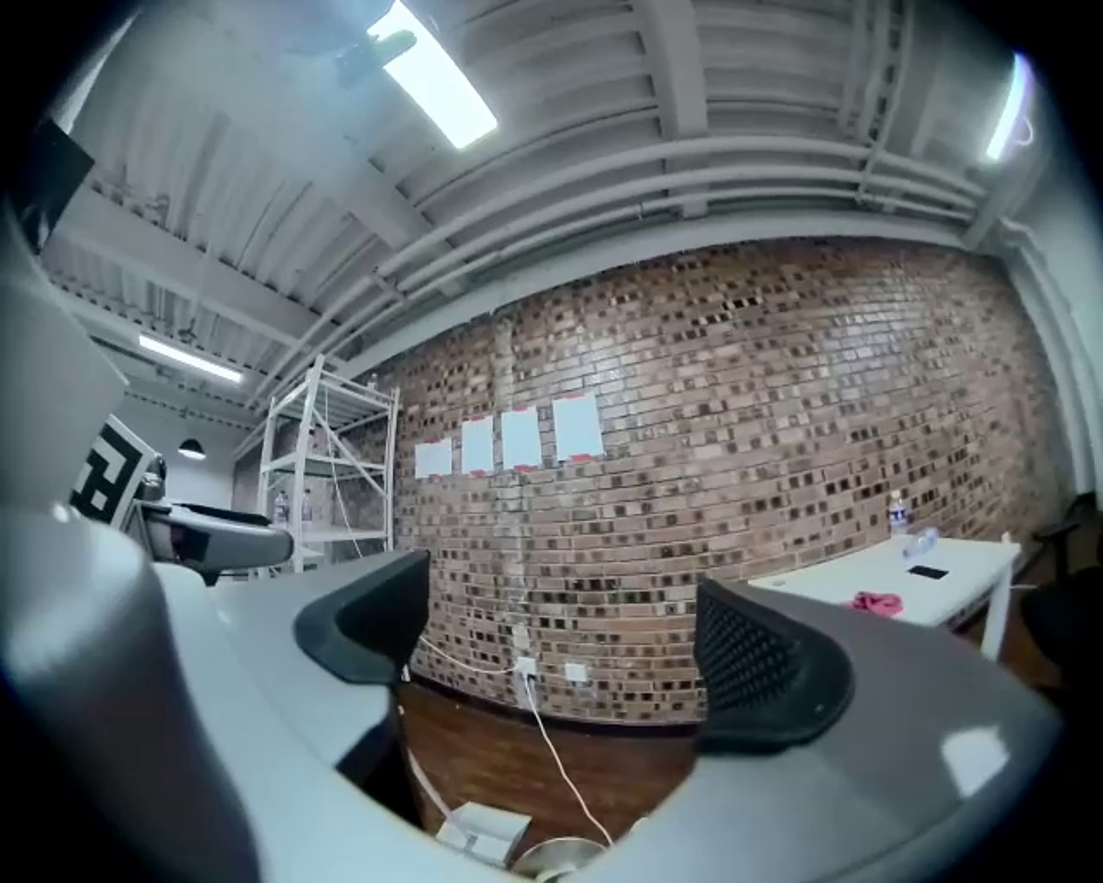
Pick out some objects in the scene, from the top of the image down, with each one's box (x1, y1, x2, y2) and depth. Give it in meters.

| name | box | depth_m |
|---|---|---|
| white metal shelf | [257, 355, 400, 573] | 1.158 |
| white paper sheet | [553, 393, 605, 462] | 1.185 |
| white paper sheet | [502, 405, 543, 471] | 1.281 |
| white paper sheet | [460, 414, 495, 476] | 1.386 |
| white paper sheet | [415, 438, 453, 478] | 1.466 |

